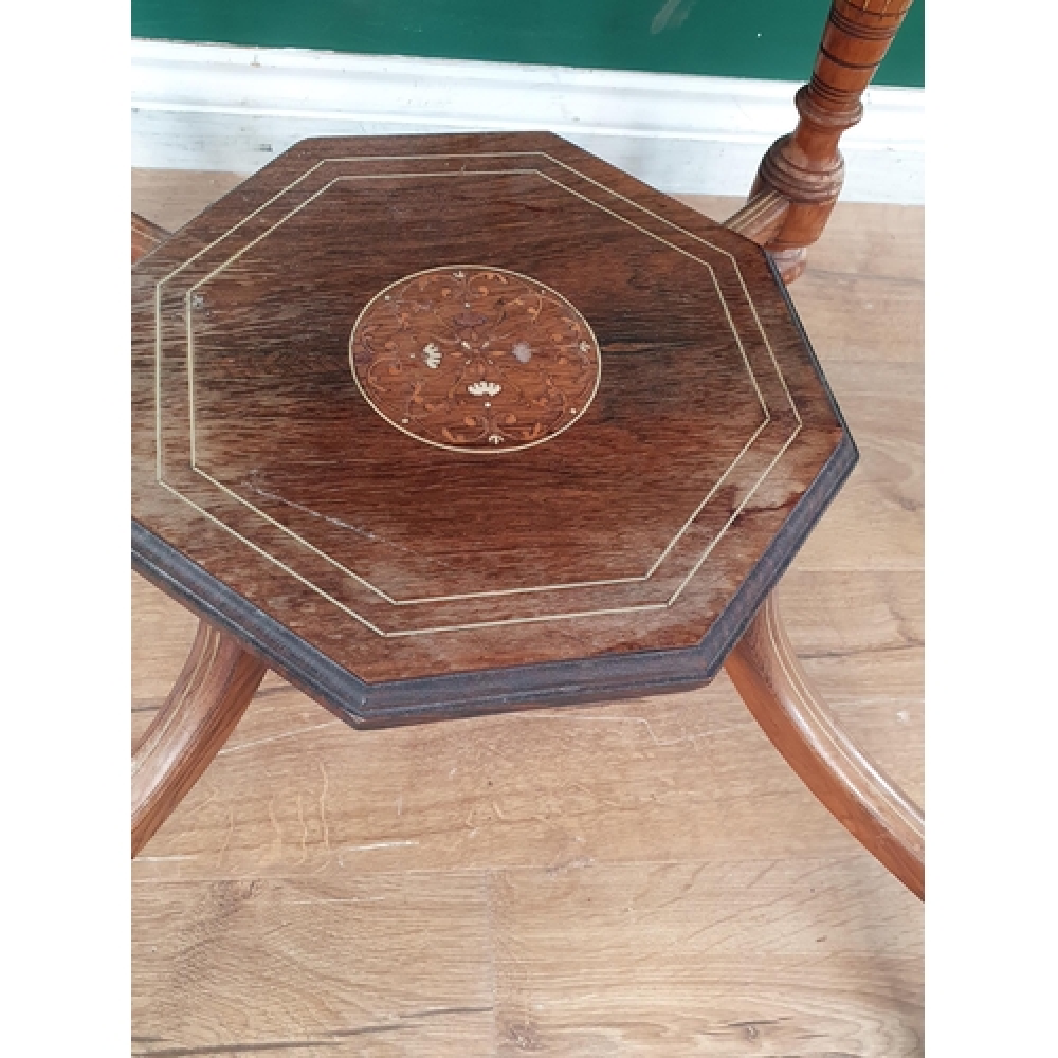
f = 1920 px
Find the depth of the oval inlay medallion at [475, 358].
Around 92.5 centimeters.
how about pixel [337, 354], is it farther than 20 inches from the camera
yep
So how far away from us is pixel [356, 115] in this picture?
Looks like 136.9 centimeters.
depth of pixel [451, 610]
That's 82.5 centimeters.
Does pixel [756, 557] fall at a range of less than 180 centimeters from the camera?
yep
